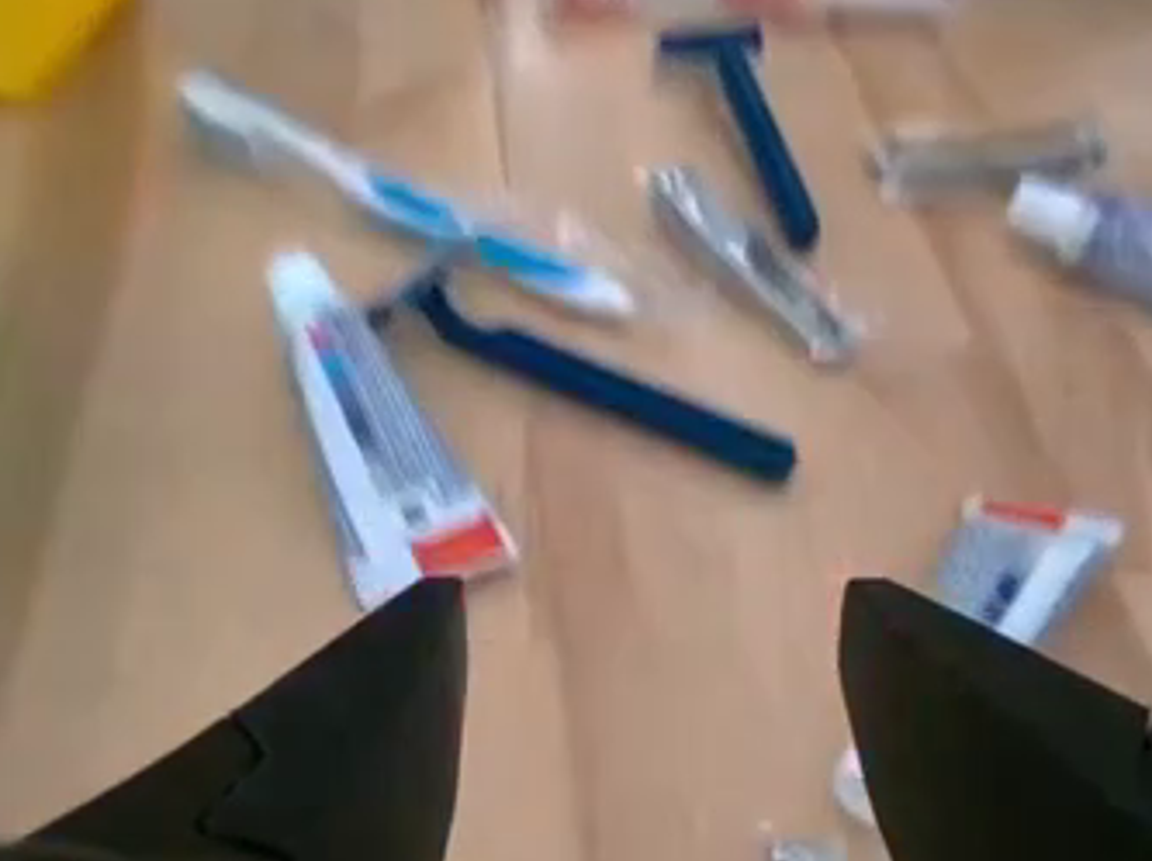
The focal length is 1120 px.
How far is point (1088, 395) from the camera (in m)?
0.316
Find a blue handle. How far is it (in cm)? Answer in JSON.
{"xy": [662, 413], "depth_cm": 28.3}
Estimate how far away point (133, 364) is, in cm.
28.8
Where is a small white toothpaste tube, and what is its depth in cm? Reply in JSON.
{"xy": [1146, 254], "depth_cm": 33.4}
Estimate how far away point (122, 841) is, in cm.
6.0
